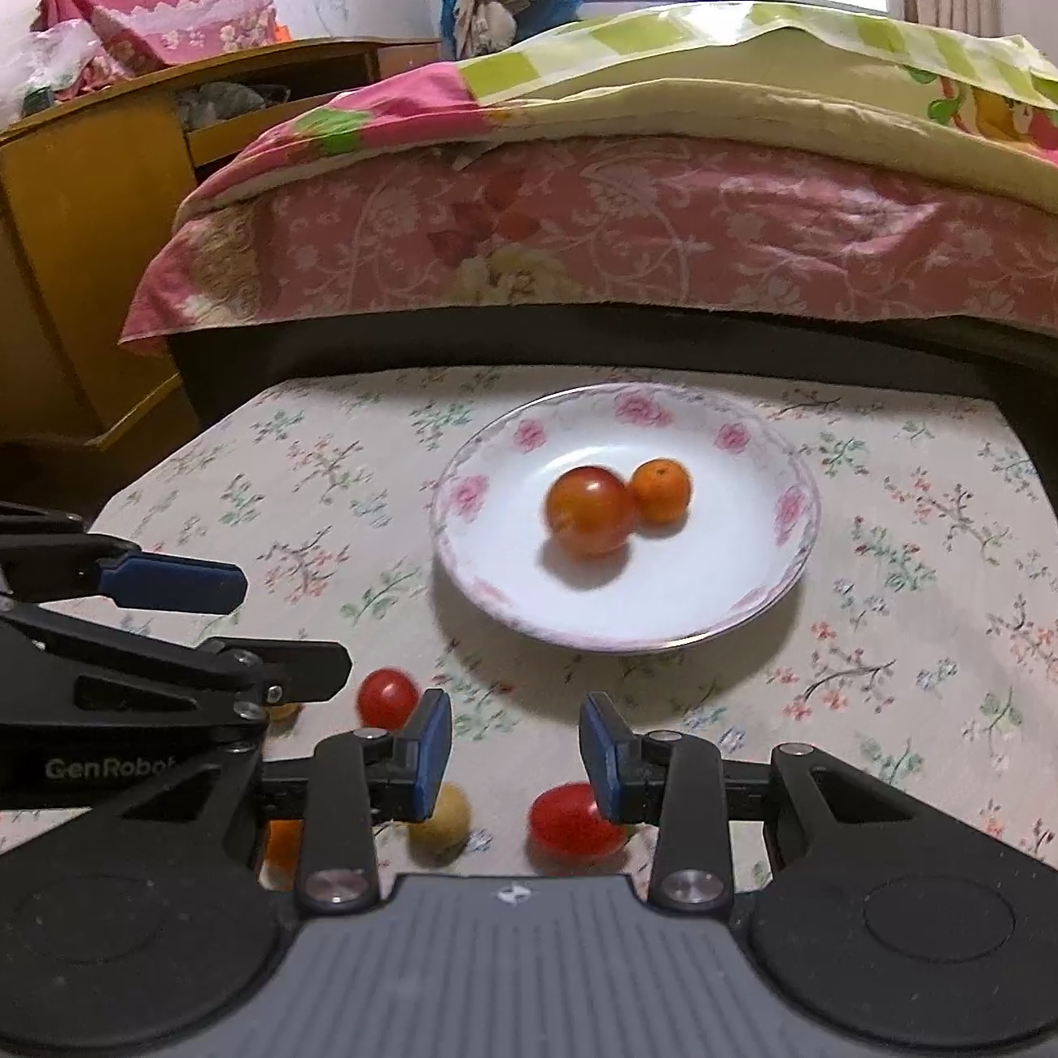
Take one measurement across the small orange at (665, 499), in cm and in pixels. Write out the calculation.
True size ≈ 3.3 cm
Edge pixels: (651, 460), (674, 525)
Size in the image = √((674 − 651)² + (525 − 460)²) = 69 px
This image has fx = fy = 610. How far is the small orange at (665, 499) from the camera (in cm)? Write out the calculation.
Distance = focal length × true size ÷ size in the image = 610 × 3.3 ÷ 69 = 29.2 cm
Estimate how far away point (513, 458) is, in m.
0.318
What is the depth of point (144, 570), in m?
0.164
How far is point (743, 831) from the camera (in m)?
0.186
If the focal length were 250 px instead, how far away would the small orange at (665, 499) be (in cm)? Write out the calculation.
Distance = focal length × true size ÷ size in the image = 250 × 3.3 ÷ 69 = 12.0 cm
